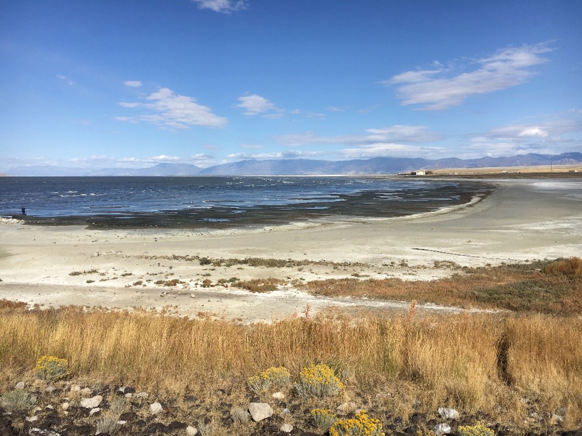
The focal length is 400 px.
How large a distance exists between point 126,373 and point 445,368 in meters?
5.59

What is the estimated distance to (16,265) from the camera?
2372 centimetres

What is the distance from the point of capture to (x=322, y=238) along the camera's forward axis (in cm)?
3275

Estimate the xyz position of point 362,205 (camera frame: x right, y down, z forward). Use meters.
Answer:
(11.47, -2.04, 63.81)

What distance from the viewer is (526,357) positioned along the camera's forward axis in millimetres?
7410

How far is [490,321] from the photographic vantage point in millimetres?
10609

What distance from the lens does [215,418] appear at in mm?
5656

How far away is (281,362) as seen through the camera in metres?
7.57

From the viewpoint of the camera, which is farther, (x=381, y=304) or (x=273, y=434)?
(x=381, y=304)

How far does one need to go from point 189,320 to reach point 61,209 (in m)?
59.3

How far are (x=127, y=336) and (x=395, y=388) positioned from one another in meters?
5.42

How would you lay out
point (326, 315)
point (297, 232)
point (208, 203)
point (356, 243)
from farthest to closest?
point (208, 203) → point (297, 232) → point (356, 243) → point (326, 315)

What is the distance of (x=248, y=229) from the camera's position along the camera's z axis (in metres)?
38.6

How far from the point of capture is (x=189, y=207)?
63.8m

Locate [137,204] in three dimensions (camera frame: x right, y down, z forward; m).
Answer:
(-26.72, -2.29, 68.88)

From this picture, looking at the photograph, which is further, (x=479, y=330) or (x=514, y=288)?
(x=514, y=288)

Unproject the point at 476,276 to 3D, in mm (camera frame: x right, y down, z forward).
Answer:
(8990, 2859, 19250)

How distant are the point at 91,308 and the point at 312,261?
42.3 feet

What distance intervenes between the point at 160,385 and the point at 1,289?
16.1 metres

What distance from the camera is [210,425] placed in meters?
5.40

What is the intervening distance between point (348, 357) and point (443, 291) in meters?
10.1

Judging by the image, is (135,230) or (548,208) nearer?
(135,230)

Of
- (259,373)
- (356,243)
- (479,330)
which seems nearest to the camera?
(259,373)
